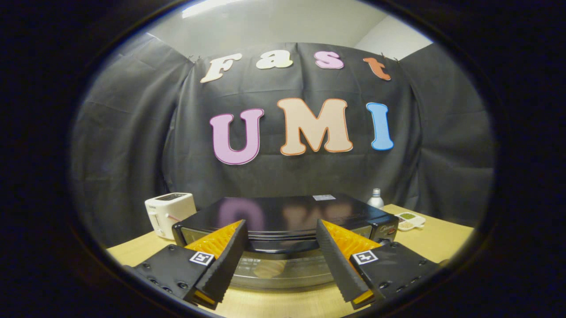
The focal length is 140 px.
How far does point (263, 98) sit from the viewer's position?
0.632 m

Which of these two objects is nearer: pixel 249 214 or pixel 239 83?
pixel 249 214

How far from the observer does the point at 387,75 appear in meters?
0.603

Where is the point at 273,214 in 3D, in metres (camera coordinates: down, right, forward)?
(0.093, -0.022, 0.224)

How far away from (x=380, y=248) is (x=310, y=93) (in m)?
0.726

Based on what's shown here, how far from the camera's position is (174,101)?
2.095 ft

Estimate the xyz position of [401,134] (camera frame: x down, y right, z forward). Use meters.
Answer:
(-0.195, 0.646, 0.610)

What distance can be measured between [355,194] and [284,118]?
53.0 cm

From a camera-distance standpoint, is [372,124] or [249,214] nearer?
[249,214]

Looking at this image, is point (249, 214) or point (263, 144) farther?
point (263, 144)

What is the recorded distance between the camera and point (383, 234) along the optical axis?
0.151 metres

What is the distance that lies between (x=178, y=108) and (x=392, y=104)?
1.311m

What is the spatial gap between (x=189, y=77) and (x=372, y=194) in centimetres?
147.3

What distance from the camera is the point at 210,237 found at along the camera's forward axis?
0.317 ft

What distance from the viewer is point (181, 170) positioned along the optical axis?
2.159ft

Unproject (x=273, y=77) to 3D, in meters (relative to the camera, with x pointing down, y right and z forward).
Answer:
(-0.541, -0.071, 0.638)

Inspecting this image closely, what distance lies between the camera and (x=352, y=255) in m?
0.066

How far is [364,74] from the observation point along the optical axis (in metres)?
0.611

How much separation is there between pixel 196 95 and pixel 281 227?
940mm

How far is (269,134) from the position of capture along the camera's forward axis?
632 mm
